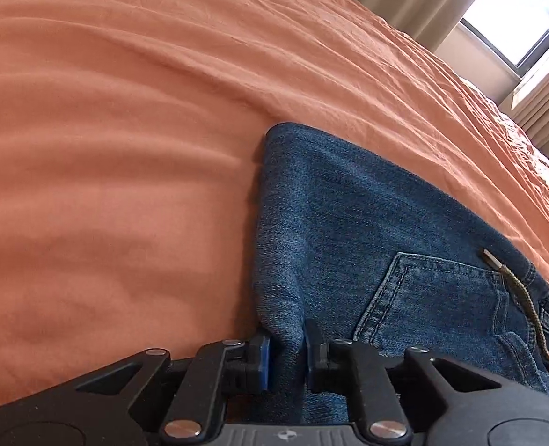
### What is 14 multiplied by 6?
14 multiplied by 6 is 84.

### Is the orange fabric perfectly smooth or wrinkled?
Slightly wrinkled

### Let me know the depth of the surface at (318, 241). Report lengths in cm. Reply in plain English.
Looks like 16.4 centimeters.

### When you look at this picture and think about how far things are from the camera, which would you say is nearer, the jeans at (360, 231) or the surface at (497, 32)? Reply in plain English.
Going with the jeans at (360, 231).

### depth from camera for the spot at (430, 302)
Report lengths in cm. Reply in plain English.
Roughly 17.6 centimeters from the viewpoint.

### Is the camera more than 50 centimeters away from the drawstring at (530, 306)? Yes or no?
no

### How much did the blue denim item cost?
The photo doesn't show what it cost, so I can't tell.

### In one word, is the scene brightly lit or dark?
Bright

